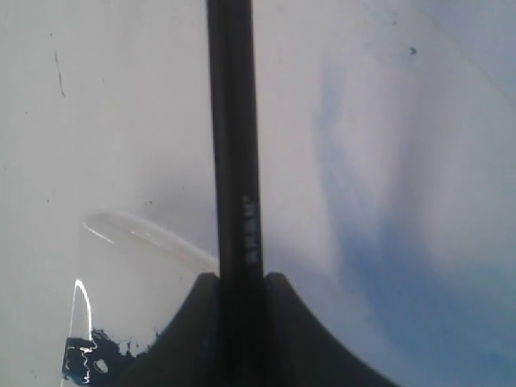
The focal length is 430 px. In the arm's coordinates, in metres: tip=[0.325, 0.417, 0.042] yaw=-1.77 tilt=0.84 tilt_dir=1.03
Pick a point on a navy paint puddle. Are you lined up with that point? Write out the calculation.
Navy paint puddle: pixel (95, 362)
Spot straight below the gripper: (303, 290)
Gap right in the image ≈ -0.139 m
Gap up in the image ≈ -0.076 m
Image right, in the arm's axes = (cos(yaw), sin(yaw)) = (cos(-1.77), sin(-1.77)) = (-0.198, -0.980)
Image up, in the arm's axes = (-sin(yaw), cos(yaw)) = (0.980, -0.198)
Move = gap right * image right + gap up * image up = -0.139 * (-0.198, -0.980) + (-0.076) * (0.980, -0.198) = (-0.047, 0.151) m
New position = tip + move = (0.325, 0.417) + (-0.047, 0.151) = (0.278, 0.568) m
Distance to move = sqrt((-0.047)^2 + 0.151^2) = 0.158 m
Lined up (within 0.02 m)? 0.158 >= 0.02, so no
